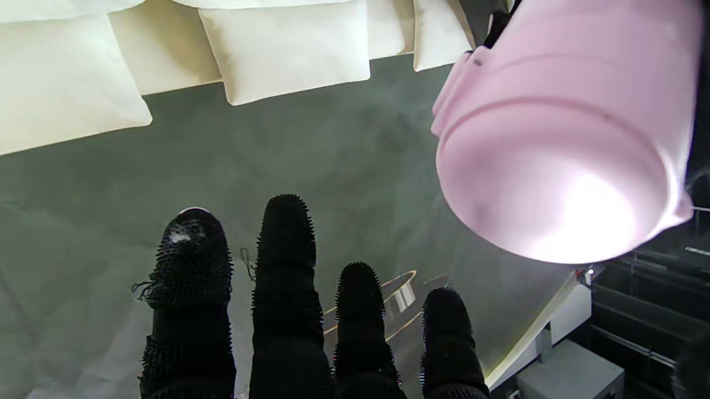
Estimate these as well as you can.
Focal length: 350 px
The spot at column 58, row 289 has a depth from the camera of 0.47 m.
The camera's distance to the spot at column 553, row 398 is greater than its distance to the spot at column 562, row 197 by 1.94 m.
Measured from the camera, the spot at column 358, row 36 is 0.71 m away.
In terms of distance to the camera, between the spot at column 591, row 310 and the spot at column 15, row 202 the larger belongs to the spot at column 591, row 310.
